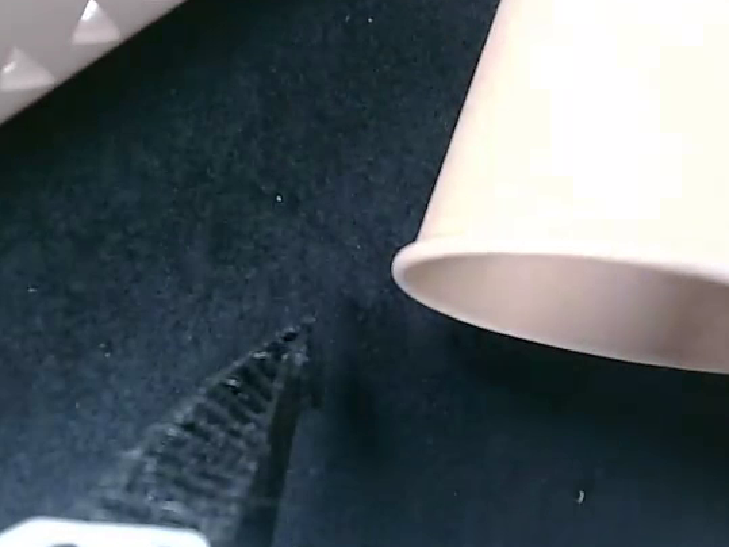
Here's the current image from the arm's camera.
- what's the real distance the spot at (330, 137) to the spot at (100, 225)
1. 4.7 inches 2. 1.0 inches 3. 2.2 inches 4. 0.5 inches
- 3
- What's the camera's distance to the spot at (42, 249)?
1. 25.8 inches 2. 55.9 inches 3. 5.5 inches 4. 11.9 inches
- 3
- the depth at the spot at (330, 137)?
1. 5.7 inches 2. 9.7 inches 3. 16.5 inches
- 1
